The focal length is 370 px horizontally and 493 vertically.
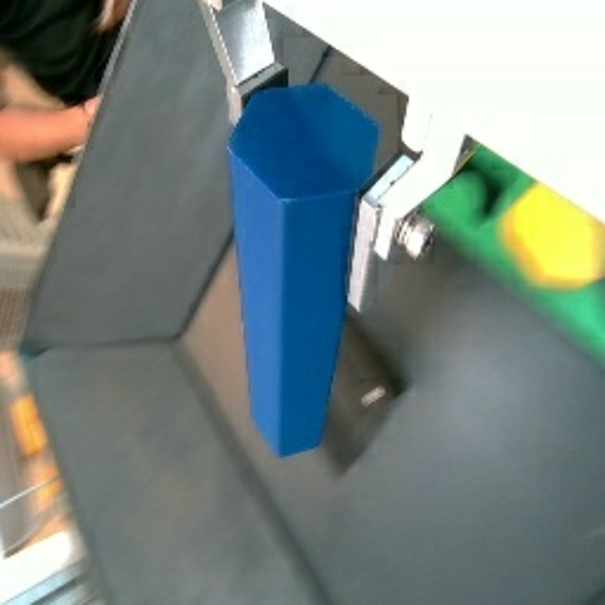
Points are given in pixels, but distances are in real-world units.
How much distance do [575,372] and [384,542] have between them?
0.239 metres

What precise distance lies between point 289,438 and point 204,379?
40.2cm

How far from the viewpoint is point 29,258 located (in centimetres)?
130.8

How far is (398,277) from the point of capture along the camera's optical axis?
42.1 cm

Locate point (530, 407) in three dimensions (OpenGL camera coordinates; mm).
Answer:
(227, -77, -354)

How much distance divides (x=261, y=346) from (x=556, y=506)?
34.3 centimetres

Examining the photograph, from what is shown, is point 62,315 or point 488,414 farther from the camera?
point 62,315

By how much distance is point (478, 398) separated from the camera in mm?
377

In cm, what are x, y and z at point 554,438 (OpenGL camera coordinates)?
(24.3, -9.6, -34.3)

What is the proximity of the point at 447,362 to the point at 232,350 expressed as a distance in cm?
29.4

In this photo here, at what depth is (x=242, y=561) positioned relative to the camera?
464mm

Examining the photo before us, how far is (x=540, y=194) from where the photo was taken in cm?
26.9

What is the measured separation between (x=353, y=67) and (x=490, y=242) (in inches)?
9.43

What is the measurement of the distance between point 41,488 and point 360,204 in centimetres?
135.1

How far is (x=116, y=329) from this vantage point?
579mm

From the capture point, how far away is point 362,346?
394mm

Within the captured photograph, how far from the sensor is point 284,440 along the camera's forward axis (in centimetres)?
19.1

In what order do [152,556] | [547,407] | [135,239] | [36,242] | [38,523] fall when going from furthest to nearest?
[36,242] > [38,523] > [135,239] > [152,556] > [547,407]

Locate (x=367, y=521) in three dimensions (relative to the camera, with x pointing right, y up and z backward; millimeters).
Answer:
(85, -194, -433)

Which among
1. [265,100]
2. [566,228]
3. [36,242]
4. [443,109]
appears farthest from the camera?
[36,242]

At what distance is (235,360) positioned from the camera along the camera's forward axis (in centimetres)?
53.7

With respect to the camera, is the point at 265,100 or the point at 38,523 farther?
the point at 38,523
